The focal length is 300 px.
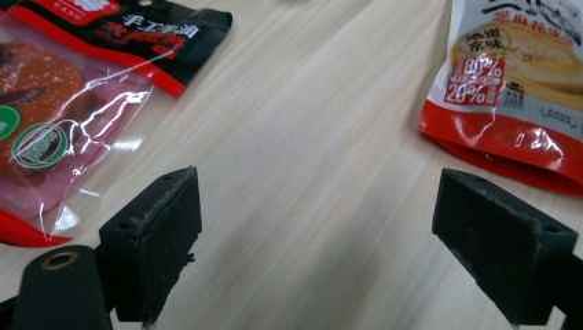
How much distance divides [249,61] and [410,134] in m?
0.095

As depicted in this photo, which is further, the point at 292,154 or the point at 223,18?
the point at 223,18

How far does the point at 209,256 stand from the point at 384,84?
124 mm

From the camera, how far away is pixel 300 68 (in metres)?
0.165

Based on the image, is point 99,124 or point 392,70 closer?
point 99,124

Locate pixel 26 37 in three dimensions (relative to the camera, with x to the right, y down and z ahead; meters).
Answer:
(-0.140, -0.067, 0.157)

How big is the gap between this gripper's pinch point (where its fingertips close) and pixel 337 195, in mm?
25

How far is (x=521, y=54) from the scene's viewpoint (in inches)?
5.88

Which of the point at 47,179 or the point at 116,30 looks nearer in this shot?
the point at 47,179

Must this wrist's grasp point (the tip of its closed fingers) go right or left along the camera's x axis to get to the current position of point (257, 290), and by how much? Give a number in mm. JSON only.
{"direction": "left", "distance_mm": 23}

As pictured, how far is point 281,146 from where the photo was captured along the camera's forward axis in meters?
0.145

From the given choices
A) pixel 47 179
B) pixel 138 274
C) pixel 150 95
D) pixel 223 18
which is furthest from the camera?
pixel 223 18

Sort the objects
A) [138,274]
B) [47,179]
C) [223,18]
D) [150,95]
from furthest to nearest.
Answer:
1. [223,18]
2. [150,95]
3. [47,179]
4. [138,274]

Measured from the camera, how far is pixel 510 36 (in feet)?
0.507

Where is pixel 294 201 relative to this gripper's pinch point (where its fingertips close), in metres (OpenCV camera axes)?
(-0.008, 0.009, 0.020)

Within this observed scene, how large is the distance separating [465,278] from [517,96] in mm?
87

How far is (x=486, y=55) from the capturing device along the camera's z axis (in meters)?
0.151

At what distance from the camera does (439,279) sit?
12.1 centimetres

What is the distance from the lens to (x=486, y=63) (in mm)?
149

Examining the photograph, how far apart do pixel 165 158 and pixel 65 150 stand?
0.152ft

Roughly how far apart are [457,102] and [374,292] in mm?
98

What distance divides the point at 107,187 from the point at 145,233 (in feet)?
0.283

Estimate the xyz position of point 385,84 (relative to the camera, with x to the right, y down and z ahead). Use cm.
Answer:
(5.1, -4.4, 16.3)

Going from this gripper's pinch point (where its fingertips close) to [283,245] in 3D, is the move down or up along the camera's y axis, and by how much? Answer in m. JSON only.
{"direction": "down", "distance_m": 0.026}

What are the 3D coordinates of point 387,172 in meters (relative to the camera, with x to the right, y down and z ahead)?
(0.045, 0.003, 0.141)

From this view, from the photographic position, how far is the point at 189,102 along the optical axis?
15.3 cm

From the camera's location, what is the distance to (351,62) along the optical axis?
16.9 centimetres
